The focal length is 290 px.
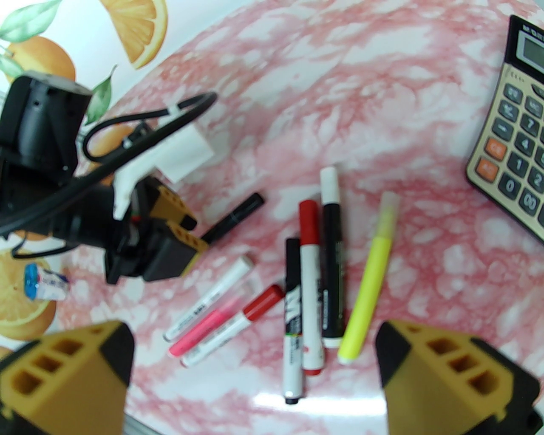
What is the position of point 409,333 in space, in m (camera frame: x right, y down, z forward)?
(0.050, 0.042, 0.074)

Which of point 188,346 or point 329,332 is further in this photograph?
point 188,346

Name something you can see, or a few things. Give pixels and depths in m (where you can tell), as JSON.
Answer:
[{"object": "calculator", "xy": [510, 140]}, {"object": "black pen", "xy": [236, 215], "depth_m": 0.276}, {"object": "pens", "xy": [310, 271], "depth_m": 0.213}]

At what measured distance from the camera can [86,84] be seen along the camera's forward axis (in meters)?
0.620

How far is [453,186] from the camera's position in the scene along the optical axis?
17.5cm

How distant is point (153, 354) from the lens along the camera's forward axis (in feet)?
1.018

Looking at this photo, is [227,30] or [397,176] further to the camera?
[227,30]

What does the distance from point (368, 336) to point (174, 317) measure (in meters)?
0.220

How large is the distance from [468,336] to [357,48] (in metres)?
0.294

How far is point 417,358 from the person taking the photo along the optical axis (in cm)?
6.3

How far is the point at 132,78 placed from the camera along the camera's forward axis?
2.061ft

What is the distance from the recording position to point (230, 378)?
0.239 metres

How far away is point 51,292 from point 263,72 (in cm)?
63.0

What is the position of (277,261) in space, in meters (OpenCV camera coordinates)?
(0.019, 0.050, 0.249)

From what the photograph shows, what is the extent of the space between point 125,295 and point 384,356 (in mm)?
390

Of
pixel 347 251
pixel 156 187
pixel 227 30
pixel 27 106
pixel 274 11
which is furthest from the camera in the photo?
pixel 227 30

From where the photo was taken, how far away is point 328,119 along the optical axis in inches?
10.20

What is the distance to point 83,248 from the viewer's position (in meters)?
0.523
